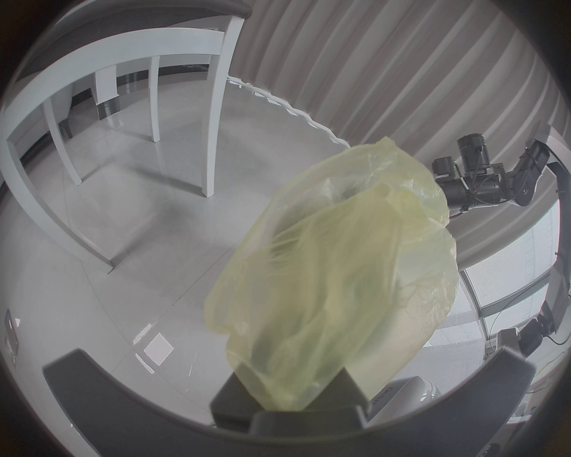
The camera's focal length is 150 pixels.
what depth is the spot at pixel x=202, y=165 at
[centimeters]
about 34.6 centimeters

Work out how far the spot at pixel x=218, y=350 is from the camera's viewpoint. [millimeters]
about 253 millimeters

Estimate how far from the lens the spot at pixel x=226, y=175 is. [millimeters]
about 495 millimeters

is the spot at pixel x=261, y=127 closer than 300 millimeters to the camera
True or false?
false

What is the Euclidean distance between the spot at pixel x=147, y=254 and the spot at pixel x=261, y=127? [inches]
about 32.1 inches

